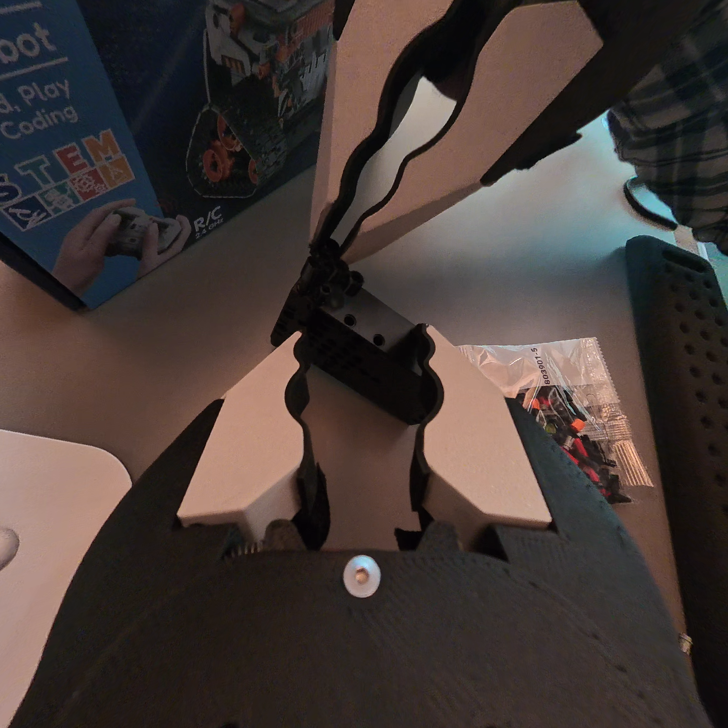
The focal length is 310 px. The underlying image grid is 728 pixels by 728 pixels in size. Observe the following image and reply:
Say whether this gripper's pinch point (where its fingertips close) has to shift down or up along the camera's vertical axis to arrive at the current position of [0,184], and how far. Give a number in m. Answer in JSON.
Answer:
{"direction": "up", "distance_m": 0.045}

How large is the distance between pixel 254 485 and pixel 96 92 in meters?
0.144

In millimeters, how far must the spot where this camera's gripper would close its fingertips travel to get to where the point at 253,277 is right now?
104

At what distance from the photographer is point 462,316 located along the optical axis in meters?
0.241

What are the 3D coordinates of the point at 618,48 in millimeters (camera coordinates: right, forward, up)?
(67, 80, 83)

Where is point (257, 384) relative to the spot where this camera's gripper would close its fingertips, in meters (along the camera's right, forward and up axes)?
(-0.034, -0.054, -0.022)

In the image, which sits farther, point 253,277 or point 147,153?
point 253,277

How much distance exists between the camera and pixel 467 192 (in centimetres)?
10.5

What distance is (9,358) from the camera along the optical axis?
0.159 meters

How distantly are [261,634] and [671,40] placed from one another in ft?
0.514

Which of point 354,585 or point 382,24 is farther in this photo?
point 382,24

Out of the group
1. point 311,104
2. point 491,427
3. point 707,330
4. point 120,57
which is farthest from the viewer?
point 707,330

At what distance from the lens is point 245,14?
125mm

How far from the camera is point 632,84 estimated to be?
0.272ft

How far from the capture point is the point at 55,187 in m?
0.117

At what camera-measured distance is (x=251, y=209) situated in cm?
22.6

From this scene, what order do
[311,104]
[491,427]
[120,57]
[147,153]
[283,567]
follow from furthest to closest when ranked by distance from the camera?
[311,104] > [147,153] > [120,57] > [491,427] > [283,567]

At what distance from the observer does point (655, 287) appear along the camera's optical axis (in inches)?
11.26

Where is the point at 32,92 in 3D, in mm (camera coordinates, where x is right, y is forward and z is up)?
(-102, 94, 83)

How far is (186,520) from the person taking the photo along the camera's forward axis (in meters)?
0.061

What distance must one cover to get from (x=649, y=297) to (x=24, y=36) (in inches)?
16.28

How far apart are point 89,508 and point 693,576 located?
1.197ft

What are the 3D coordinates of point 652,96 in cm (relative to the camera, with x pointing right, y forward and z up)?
(14.7, 15.6, 13.7)

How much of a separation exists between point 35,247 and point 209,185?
8.7 cm

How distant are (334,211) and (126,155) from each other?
94 millimetres

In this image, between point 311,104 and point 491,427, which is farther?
point 311,104

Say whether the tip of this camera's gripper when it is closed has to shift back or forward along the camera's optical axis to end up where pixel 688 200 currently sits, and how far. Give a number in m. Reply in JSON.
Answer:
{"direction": "forward", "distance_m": 0.062}
